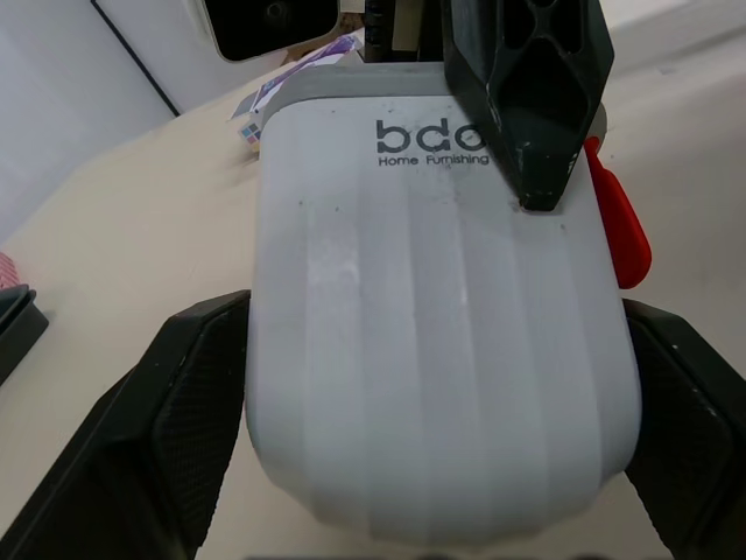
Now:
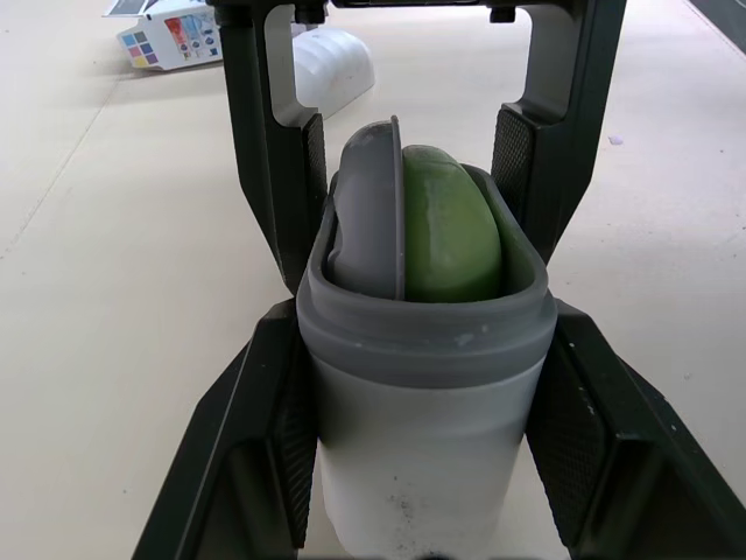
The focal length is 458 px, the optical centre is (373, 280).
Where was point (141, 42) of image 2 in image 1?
[254, 131]
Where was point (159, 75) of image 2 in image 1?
hidden
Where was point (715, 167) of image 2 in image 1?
out of view
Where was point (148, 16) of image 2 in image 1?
[256, 111]
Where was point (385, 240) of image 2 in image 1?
moved
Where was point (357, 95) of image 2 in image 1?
hidden
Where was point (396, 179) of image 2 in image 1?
moved
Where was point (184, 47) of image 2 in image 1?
hidden
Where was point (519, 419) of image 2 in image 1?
on the gripper
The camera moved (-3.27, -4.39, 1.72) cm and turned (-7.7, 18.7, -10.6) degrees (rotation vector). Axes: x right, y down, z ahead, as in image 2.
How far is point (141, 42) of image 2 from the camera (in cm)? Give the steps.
Match in image 1: (254, 131)
Lens distortion: small
Without the rotation = (254, 131) rotated by (7.7, -18.7, 10.6) degrees = (104, -10)
Shift in y = -10 - 42 = -52 px
Pixels from centre = -10 - 280 = -290 px
Depth = (focal length · move down - pixels from centre · move ahead) / shift = (458 · (-4.39) - (-290) · 1.72) / (-52) = (-2010.62 - (-498.8)) / (-52) = -1511.82 / (-52) = 29.1 cm
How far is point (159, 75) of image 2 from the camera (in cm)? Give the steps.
Match in image 1: hidden, so can't triangulate
Depth by eye ≈ 32.3 cm
